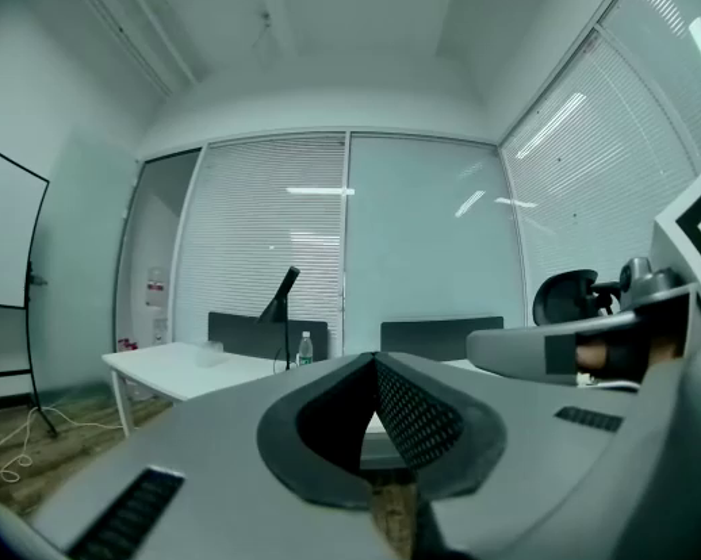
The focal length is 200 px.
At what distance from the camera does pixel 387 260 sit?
1223 mm

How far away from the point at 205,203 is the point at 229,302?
77.6 centimetres

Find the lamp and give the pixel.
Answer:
(283, 296)

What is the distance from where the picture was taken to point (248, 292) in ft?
4.11

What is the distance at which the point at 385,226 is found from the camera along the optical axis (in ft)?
4.05

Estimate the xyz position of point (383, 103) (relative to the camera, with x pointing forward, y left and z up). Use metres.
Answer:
(1.267, -0.243, 1.411)

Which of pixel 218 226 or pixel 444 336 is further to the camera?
pixel 218 226

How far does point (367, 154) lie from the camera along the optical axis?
1.27m

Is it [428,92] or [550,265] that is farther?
[428,92]

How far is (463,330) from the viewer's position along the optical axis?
3.669ft

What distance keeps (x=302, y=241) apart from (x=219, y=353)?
0.86 meters

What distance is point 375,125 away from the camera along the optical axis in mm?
1260

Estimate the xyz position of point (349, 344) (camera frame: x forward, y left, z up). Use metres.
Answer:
(1.207, 0.007, -0.384)

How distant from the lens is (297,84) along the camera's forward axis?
1325 millimetres

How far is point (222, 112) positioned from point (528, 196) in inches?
103.10

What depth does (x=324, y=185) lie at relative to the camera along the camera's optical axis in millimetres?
1276

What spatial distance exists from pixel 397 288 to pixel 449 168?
3.147ft
